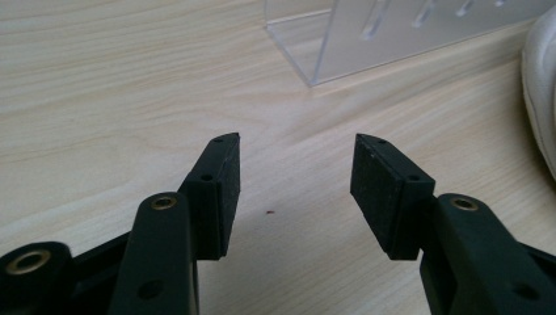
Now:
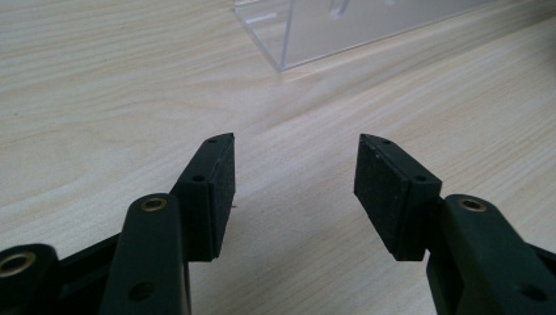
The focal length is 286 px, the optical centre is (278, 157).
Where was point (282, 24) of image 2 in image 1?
[313, 41]
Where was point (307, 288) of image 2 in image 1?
[341, 290]
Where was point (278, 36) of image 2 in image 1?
[308, 53]
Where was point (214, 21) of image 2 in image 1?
[248, 38]
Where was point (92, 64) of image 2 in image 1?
[138, 76]
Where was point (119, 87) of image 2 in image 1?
[163, 97]
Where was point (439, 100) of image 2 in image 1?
[462, 117]
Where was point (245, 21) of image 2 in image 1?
[277, 39]
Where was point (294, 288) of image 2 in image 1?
[329, 290]
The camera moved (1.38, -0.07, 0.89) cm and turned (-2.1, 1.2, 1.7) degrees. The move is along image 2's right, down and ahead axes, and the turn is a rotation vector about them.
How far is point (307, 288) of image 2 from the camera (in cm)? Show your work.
Match in image 1: (341, 290)
Lens distortion: small
Corrected for the turn = (341, 290) rotated by (2.1, -1.2, -1.7) degrees = (337, 275)
Disparity in x = 337 - 307 = 30 px
Pixels from centre = 337 - 278 = 59 px
Depth = (focal length * move right - pixels from centre * move ahead) / disparity = (286 * 1.38 - 59 * 0.89) / 30 = (394.68 - 52.51) / 30 = 342.17 / 30 = 11.4 cm
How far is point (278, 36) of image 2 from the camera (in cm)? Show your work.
Match in image 1: (308, 53)
Lens distortion: small
Corrected for the turn = (308, 53) rotated by (2.1, -1.2, -1.7) degrees = (299, 40)
Disparity in x = 299 - 278 = 21 px
Pixels from centre = 299 - 278 = 21 px
Depth = (focal length * move right - pixels from centre * move ahead) / disparity = (286 * 1.38 - 21 * 0.89) / 21 = (394.68 - 18.69) / 21 = 375.99 / 21 = 17.9 cm
